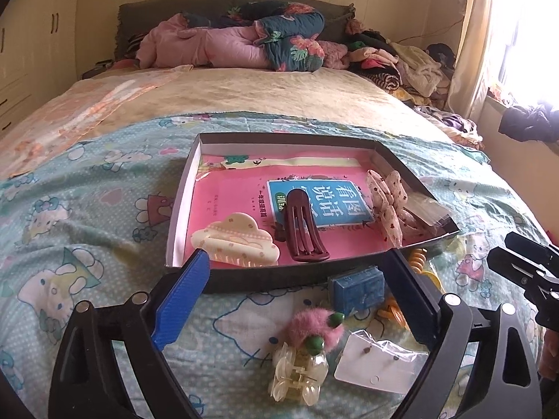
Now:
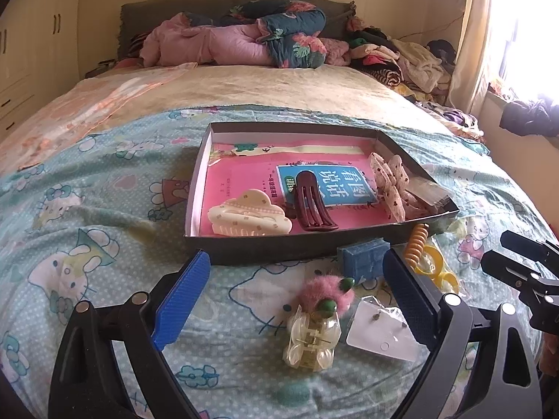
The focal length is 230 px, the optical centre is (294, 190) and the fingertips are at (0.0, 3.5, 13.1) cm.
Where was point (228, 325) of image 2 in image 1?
[212, 356]
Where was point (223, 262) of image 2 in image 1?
[208, 289]
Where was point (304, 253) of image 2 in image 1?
[293, 281]
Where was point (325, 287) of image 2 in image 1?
[313, 324]
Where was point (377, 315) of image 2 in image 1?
[367, 349]
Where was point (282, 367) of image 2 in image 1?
[268, 398]
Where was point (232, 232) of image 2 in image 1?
[217, 258]
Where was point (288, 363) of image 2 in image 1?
[273, 398]
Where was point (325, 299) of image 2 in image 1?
[312, 336]
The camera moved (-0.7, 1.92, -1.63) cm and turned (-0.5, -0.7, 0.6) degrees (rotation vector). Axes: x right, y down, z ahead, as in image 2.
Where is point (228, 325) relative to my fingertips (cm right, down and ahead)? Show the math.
In image 1: (212, 356)
Lens distortion: too large to triangulate
Estimated depth ~ 14.1 cm
Right of the camera ~ -4.8 cm
Down from the camera ~ 9.8 cm
From the fingertips = (right, down, depth) - fingertips = (-4.8, 9.8, 14.1) - (0.0, 3.5, 13.1) = (-4.8, 6.3, 1.0) cm
Between the fingers? no
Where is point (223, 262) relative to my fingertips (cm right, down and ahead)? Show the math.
In image 1: (208, 289)
Lens distortion: too large to triangulate
Estimated depth ~ 17.7 cm
Right of the camera ~ -5.9 cm
Down from the camera ~ 5.9 cm
From the fingertips = (right, down, depth) - fingertips = (-5.9, 5.9, 17.7) - (0.0, 3.5, 13.1) = (-5.9, 2.4, 4.6) cm
Between the fingers? no
